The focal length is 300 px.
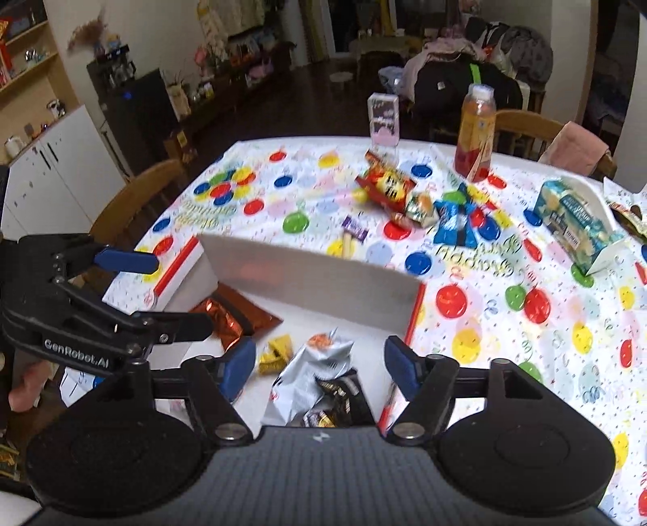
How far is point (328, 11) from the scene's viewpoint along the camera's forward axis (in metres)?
3.460

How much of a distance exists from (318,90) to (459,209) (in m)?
3.189

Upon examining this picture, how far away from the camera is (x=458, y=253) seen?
0.413m

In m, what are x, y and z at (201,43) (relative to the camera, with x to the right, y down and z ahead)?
(-1.311, -2.507, 2.458)

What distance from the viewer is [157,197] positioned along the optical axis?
759 millimetres

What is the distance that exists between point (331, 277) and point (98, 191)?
6.841 ft

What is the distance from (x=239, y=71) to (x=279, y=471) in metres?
3.768

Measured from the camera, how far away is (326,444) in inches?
2.08

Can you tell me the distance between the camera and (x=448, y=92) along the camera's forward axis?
147.9 cm

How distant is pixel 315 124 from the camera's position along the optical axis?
7.722ft

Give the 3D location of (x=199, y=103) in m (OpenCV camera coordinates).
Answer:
(-1.170, -1.610, 2.442)

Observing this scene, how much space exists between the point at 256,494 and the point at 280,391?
0.827 ft

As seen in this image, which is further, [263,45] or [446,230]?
[263,45]

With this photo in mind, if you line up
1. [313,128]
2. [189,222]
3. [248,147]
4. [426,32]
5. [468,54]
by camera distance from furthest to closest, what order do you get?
1. [426,32]
2. [313,128]
3. [468,54]
4. [248,147]
5. [189,222]

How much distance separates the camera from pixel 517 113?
66.6 centimetres

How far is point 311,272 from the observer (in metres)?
0.333

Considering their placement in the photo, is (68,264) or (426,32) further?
(426,32)

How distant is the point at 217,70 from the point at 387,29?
2.561m

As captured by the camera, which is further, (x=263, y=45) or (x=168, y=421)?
(x=263, y=45)

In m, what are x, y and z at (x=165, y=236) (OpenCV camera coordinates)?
(-0.305, -0.066, 0.542)

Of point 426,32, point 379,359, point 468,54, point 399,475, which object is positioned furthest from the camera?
point 426,32

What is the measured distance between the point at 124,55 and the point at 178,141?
3.227 feet

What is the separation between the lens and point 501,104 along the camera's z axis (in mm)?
1401
